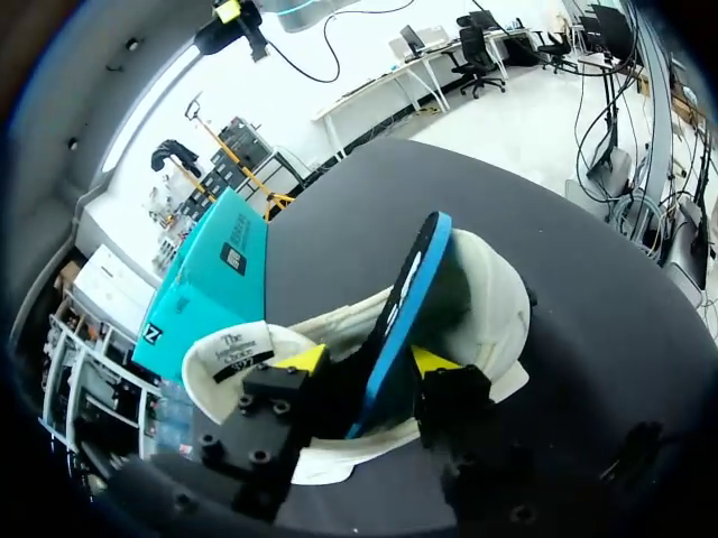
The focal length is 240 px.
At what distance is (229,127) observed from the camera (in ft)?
6.42

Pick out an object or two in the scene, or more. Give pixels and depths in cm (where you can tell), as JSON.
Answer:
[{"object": "sneaker", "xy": [488, 308], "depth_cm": 9.1}, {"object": "insole", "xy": [398, 304]}]

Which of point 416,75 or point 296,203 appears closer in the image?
point 296,203

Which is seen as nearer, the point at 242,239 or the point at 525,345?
the point at 525,345

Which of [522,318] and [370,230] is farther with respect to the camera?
[370,230]

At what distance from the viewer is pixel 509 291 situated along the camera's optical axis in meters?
0.09

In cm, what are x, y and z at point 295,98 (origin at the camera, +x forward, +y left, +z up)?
(225.4, 82.3, 200.7)

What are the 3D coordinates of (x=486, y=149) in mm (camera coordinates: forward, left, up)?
(1543, -975, 914)

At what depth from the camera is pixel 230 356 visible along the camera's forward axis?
0.11 metres

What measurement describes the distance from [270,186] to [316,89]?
1.42 m

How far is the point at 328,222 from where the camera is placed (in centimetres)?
42.0

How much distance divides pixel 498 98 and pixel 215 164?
10.894 feet

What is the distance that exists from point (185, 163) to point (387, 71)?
255.8cm

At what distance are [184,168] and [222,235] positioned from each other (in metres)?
2.36

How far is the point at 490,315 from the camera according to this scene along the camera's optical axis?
91 millimetres

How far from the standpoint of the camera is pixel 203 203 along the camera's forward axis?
2.26 metres

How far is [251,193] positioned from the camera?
272.8 cm

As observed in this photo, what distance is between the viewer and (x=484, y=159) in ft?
4.89
